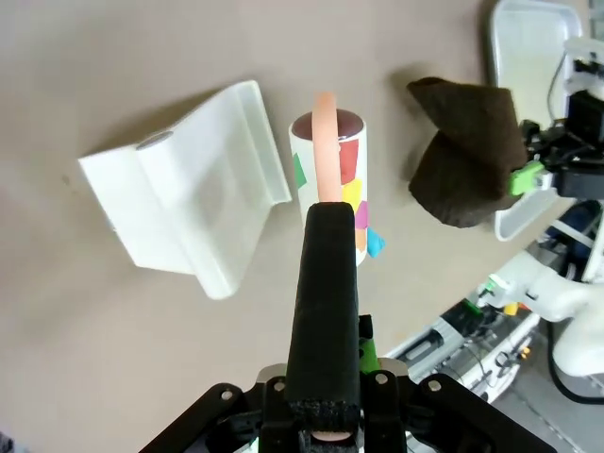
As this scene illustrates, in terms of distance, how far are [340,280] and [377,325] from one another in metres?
0.39

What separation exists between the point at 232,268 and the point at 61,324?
198 millimetres

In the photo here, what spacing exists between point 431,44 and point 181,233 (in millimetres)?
303

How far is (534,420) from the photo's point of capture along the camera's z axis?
227.4 centimetres

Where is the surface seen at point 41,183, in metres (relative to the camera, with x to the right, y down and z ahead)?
(-0.198, -0.036, 0.205)

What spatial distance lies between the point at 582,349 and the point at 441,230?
494 mm

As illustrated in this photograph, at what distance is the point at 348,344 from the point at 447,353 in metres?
0.99

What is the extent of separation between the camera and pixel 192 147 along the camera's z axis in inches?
7.00

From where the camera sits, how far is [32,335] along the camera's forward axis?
247 mm

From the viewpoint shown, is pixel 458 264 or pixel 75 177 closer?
pixel 75 177

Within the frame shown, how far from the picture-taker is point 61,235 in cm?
22.9

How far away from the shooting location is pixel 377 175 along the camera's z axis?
34.4 centimetres

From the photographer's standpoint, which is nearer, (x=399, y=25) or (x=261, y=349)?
(x=399, y=25)

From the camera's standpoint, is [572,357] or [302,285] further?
[572,357]

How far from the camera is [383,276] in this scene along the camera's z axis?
0.42 metres

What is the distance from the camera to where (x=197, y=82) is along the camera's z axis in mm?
230

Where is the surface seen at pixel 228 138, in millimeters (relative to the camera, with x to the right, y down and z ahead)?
(-50, -63, 222)

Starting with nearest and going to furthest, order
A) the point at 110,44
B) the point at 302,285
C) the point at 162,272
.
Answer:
the point at 302,285 < the point at 110,44 < the point at 162,272

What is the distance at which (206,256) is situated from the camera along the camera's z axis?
0.20 meters

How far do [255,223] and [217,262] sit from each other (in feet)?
0.20

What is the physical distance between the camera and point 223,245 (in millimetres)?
205

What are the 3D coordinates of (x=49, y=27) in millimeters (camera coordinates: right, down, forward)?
(-175, -141, 158)

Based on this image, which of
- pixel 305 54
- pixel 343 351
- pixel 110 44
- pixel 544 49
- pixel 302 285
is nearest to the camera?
pixel 343 351
